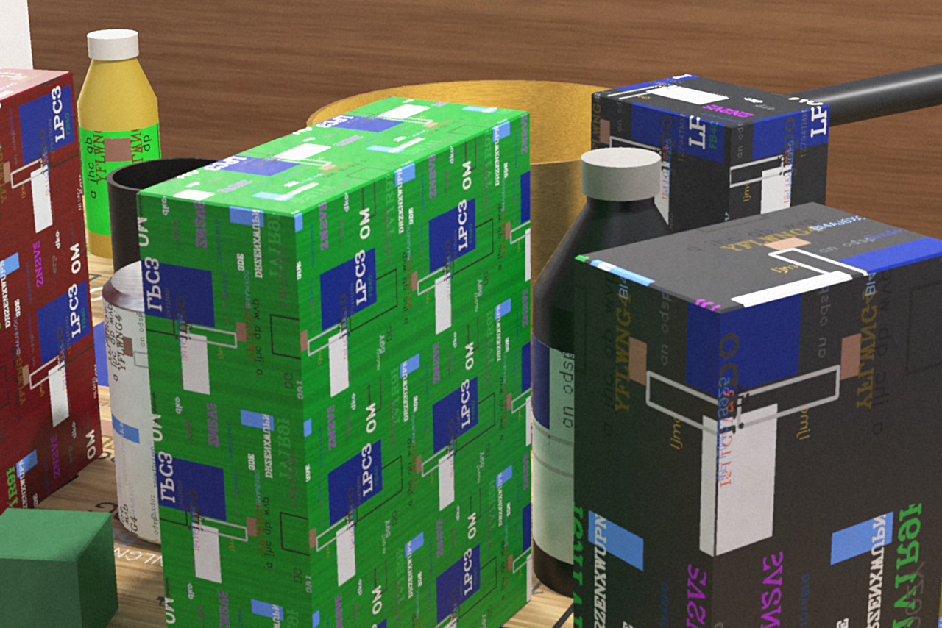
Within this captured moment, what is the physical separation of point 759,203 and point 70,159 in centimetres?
30.1

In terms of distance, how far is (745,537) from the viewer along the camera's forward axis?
0.575 metres

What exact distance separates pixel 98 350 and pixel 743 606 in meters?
0.548

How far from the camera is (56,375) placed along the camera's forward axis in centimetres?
86.3

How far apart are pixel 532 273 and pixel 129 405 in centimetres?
25.2

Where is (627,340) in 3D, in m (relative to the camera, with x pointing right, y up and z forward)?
(0.047, -0.008, 0.582)

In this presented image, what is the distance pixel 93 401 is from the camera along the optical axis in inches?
35.37

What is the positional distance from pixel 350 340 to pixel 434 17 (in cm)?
83.5

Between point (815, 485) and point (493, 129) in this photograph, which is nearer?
point (815, 485)

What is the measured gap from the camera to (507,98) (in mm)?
1141

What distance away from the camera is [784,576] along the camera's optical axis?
0.590m

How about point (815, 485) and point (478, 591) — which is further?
point (478, 591)

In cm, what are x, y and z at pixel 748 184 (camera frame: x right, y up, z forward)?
(11.6, 5.4, 82.0)

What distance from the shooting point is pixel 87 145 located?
3.900 ft

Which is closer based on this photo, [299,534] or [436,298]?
[299,534]

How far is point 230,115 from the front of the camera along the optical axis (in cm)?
151.7

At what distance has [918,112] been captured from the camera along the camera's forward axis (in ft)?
4.261

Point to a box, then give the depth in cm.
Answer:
(346, 373), 61.8 cm
